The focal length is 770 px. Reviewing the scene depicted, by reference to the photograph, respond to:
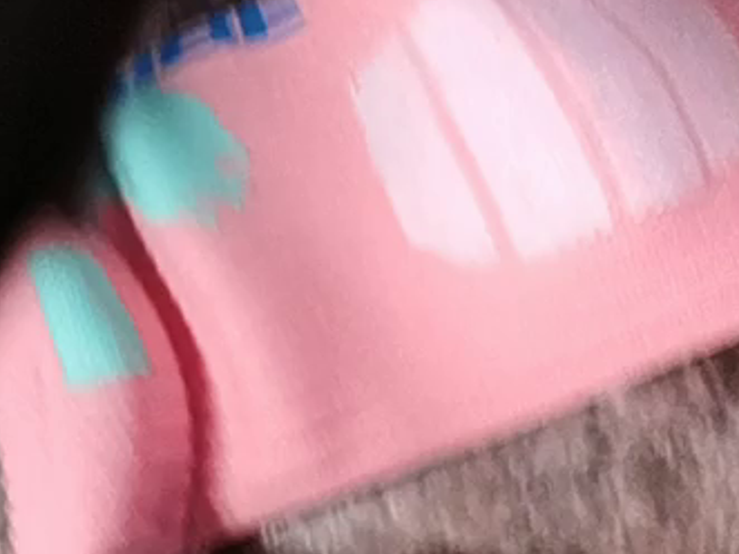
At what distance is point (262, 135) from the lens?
0.388ft

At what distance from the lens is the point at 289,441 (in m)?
0.107

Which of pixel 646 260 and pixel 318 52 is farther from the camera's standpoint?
pixel 318 52

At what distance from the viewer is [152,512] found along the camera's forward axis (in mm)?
107

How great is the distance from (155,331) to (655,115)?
78 mm

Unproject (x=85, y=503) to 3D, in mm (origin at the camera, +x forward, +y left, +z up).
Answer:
(105, 41, -34)

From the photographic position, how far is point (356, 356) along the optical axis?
107mm

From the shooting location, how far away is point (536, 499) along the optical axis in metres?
0.100

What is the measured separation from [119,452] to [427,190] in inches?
2.29

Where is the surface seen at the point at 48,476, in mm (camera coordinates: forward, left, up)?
(107, 48, -31)

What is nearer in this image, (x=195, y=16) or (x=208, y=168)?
(x=208, y=168)

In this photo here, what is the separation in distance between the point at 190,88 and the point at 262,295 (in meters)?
0.040

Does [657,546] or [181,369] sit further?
[181,369]

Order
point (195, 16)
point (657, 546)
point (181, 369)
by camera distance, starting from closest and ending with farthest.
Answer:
point (657, 546), point (181, 369), point (195, 16)

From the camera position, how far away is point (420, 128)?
0.355 ft

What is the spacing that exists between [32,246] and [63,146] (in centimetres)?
1.8

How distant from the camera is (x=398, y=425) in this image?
104 millimetres

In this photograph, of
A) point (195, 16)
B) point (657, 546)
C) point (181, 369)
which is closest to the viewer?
point (657, 546)

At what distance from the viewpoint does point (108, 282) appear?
0.115 m

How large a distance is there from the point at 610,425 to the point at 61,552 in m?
0.082

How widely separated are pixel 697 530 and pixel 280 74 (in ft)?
0.302

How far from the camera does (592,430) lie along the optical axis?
0.326 feet

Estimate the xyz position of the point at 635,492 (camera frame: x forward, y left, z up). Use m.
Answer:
(0.096, -0.036, -0.028)
